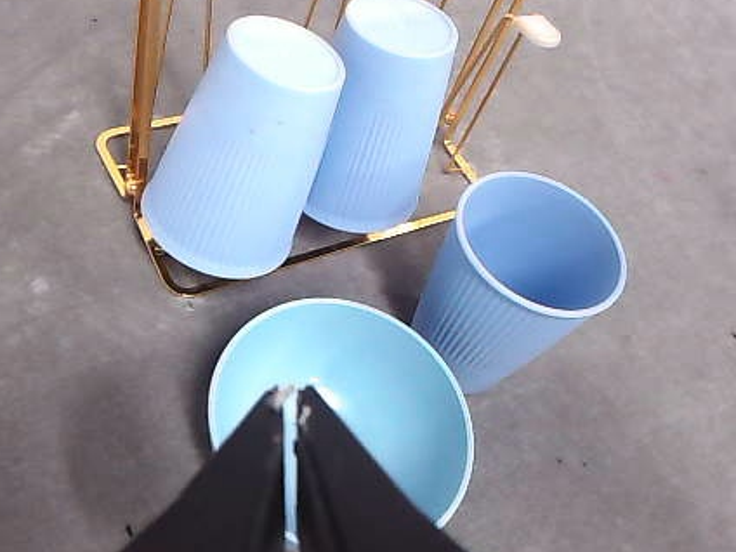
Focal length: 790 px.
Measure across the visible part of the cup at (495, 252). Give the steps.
Real span ≈ 7.9 cm
Edge pixels: (460, 201), (557, 341)
Span in the image = √((557 - 460)² + (341 - 201)²) = 170 px
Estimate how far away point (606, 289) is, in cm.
37.2
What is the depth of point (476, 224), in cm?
41.3
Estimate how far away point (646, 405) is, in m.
0.461
